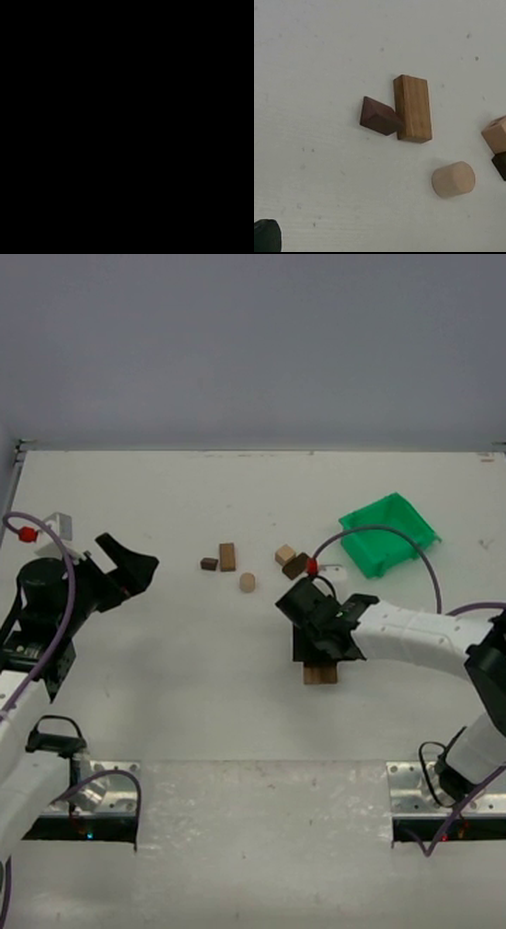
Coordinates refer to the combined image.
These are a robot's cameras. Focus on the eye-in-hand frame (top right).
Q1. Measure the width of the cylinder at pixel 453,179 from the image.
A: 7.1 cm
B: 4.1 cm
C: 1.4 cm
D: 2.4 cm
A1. B

